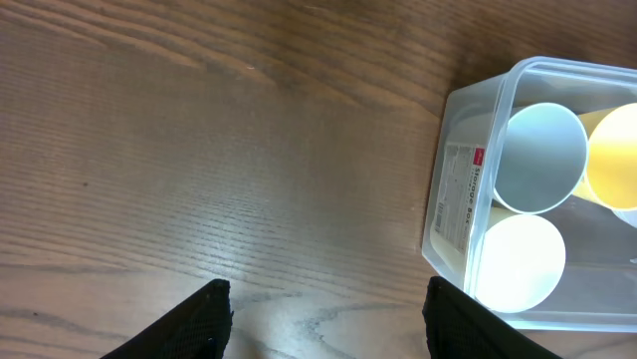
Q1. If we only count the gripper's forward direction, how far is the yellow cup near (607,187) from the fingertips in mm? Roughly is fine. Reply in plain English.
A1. About 141 mm.

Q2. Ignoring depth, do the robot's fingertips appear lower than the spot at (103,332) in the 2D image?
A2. No.

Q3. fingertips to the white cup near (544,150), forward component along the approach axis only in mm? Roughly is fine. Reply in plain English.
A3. Around 160 mm forward.

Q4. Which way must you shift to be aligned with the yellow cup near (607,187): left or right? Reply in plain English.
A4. Pretty sure it's right.

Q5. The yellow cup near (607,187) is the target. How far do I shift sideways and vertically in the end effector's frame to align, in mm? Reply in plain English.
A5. The gripper should go 213 mm right and 38 mm down.

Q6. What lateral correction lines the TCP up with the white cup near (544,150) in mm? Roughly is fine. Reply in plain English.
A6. About 171 mm right.

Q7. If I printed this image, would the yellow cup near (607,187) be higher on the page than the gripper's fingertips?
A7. Yes.

